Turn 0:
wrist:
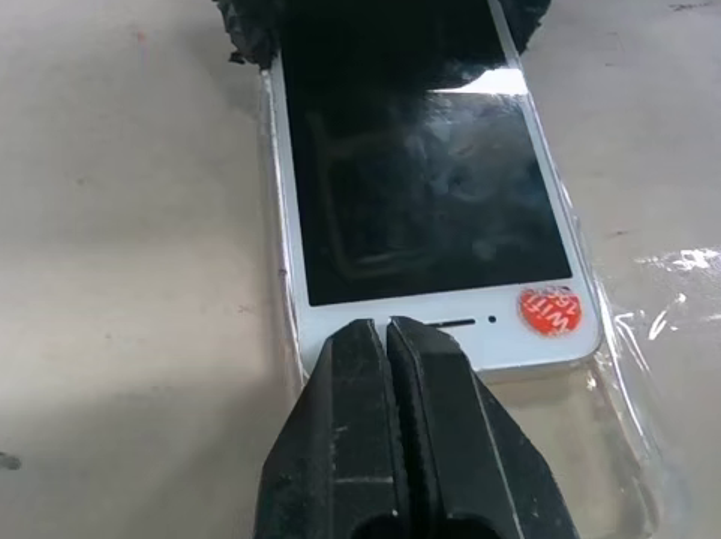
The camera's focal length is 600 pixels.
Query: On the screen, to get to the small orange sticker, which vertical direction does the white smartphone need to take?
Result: down
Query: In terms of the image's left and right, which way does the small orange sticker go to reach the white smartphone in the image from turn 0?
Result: left
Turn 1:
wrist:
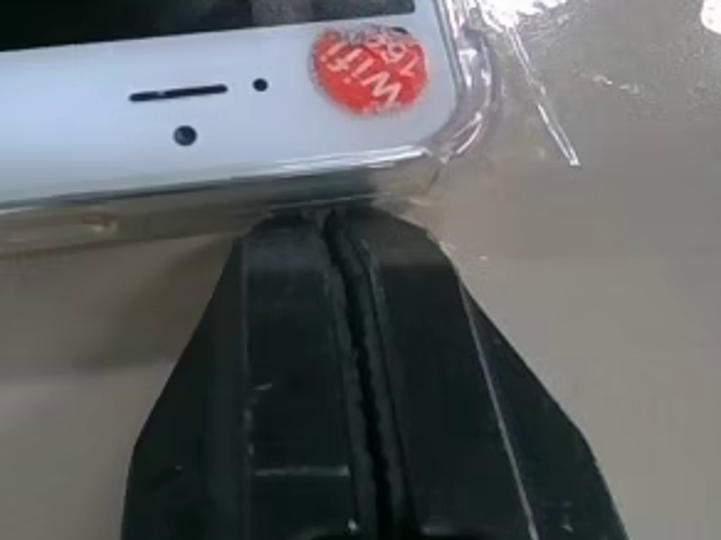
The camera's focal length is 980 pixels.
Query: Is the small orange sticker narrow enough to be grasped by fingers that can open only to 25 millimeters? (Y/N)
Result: Y
